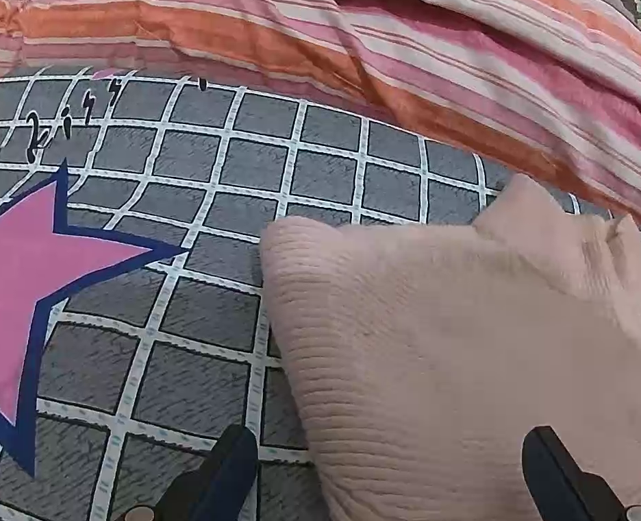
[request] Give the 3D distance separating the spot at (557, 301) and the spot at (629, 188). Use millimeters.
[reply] 186
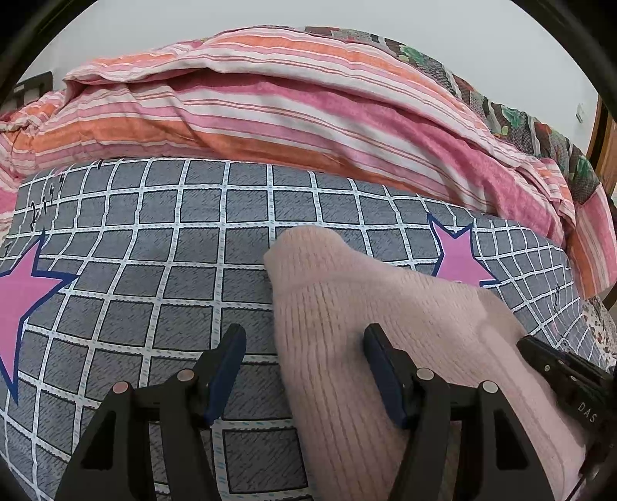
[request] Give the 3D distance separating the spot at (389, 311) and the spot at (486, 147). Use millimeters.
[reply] 304
